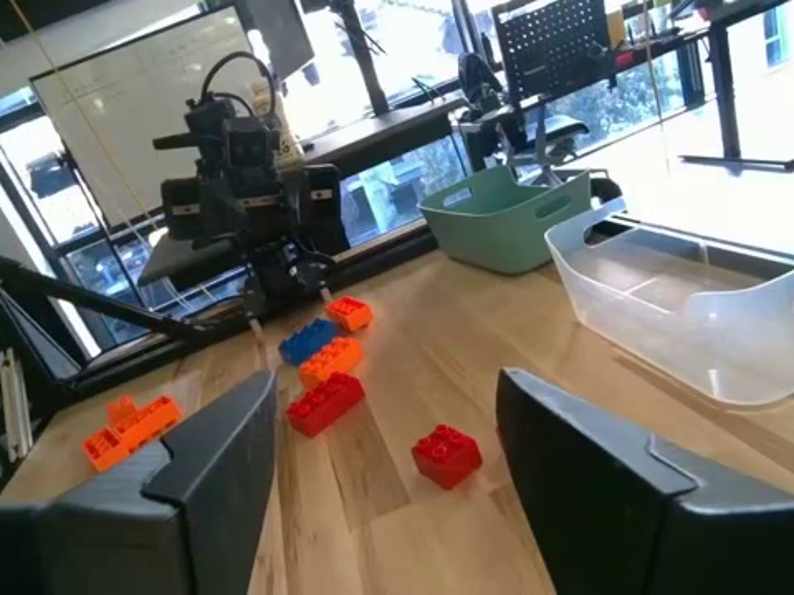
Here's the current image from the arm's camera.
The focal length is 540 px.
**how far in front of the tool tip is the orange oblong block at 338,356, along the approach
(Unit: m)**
0.38 metres along the approach axis.

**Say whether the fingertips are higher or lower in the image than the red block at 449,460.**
In the image, the fingertips appear higher than the red block at 449,460.

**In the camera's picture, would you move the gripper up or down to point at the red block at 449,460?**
Down in the wrist-cam view.

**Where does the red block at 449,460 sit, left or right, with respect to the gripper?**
My answer: right.

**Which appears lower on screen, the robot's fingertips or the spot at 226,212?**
The robot's fingertips are lower in the picture.

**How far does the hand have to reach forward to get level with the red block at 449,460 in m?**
Approximately 0.19 metres.

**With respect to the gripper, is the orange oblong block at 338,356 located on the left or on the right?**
Left, I think.

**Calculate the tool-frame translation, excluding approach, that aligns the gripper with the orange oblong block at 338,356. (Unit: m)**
Go 0.02 metres to the left and 0.18 metres down.

